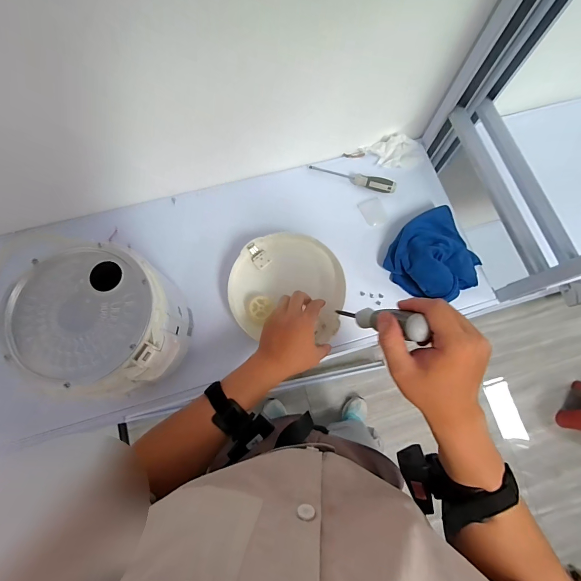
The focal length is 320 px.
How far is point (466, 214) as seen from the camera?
4.358 feet

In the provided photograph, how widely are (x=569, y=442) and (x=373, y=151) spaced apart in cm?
173.4

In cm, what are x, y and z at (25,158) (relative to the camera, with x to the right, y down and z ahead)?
(-71.2, -35.3, 85.1)

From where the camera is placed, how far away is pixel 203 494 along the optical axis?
0.298 m

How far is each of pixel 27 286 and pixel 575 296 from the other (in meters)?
1.960

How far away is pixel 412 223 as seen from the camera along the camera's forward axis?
2.053 ft

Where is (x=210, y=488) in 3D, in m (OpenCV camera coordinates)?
(-0.077, 0.193, 0.308)

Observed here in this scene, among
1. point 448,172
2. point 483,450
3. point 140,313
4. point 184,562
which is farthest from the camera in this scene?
point 448,172

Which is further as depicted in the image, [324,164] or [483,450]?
[324,164]

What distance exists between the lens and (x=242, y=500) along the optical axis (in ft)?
0.946

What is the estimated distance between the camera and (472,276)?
61.1 cm

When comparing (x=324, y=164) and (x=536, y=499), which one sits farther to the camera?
(x=536, y=499)

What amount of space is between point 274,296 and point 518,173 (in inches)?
20.16

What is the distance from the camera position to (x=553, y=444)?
1526 millimetres

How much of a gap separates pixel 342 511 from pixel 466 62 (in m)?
0.698

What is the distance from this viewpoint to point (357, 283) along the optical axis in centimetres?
63.4

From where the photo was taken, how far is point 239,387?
1.407 feet

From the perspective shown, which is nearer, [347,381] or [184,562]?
[184,562]

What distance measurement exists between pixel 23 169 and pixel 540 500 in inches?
97.98

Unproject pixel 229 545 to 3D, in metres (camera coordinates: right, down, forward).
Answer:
(-0.044, 0.187, 0.232)

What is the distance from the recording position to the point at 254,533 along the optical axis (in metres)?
0.247

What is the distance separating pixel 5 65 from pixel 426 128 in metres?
0.971

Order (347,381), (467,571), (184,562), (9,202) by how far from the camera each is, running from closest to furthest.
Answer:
(184,562) → (467,571) → (9,202) → (347,381)
